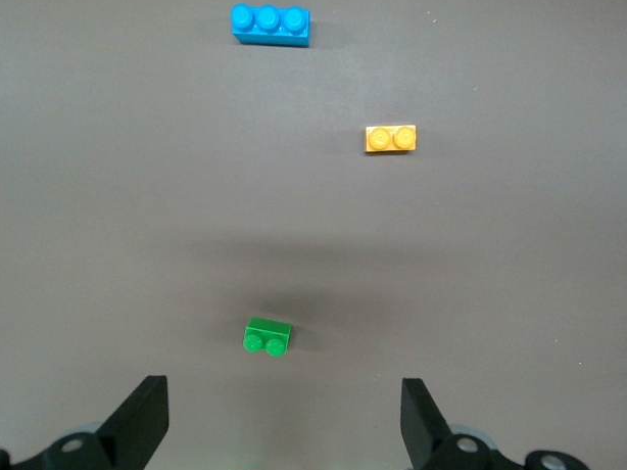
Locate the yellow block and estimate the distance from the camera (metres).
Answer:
[390,139], 0.492 metres

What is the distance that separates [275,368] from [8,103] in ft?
1.76

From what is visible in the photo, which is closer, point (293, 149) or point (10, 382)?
point (293, 149)

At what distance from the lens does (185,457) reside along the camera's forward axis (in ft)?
2.13

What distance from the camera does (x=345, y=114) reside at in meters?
0.53

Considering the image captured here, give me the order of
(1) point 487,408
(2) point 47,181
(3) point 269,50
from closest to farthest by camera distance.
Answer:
(3) point 269,50 < (2) point 47,181 < (1) point 487,408

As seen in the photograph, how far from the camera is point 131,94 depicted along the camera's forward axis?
53.6cm

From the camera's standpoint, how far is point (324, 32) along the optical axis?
51.3 cm

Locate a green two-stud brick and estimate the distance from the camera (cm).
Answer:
(269,336), 55.8 cm

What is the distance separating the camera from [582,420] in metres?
0.61

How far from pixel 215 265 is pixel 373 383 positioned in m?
0.30

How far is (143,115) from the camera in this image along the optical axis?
541 millimetres

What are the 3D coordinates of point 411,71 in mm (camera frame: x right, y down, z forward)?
(128, -215, 518)

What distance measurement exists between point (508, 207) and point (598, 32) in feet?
0.79

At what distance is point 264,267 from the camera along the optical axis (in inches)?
22.76

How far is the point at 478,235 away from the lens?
557 millimetres

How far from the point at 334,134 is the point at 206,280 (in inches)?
11.05

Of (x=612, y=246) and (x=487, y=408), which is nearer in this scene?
(x=612, y=246)

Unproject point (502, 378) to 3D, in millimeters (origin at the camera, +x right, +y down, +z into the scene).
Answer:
(288, 219, 599)

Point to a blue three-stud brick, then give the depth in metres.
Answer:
(272, 24), 0.468 metres
